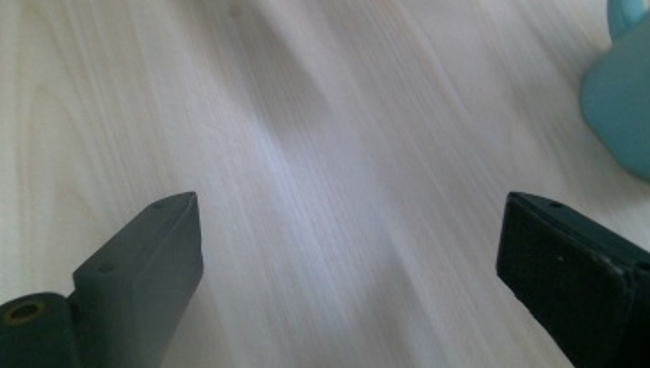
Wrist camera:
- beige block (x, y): Not in the image
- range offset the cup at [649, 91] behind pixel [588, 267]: 7.8 centimeters
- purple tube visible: No
